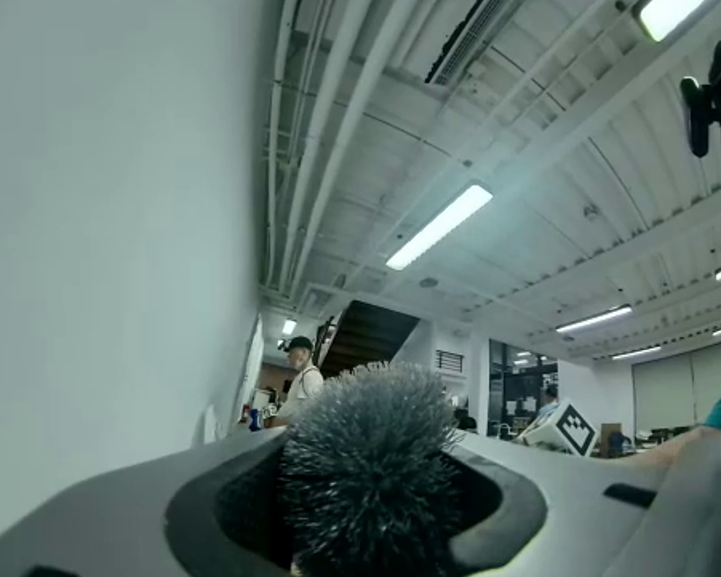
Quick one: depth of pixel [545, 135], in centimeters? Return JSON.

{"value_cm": 118.1}

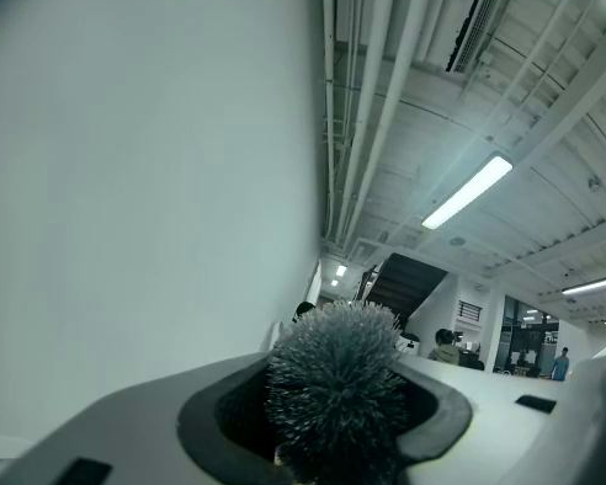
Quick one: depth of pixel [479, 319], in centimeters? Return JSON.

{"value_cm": 281.3}

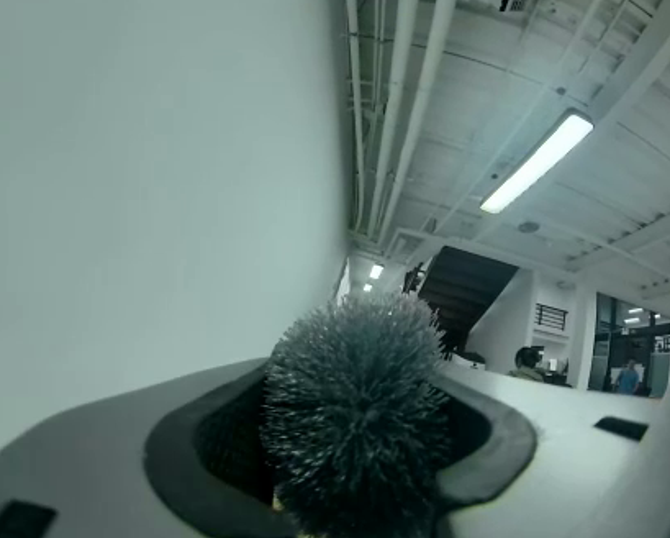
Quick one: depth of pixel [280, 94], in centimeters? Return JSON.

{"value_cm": 70.4}

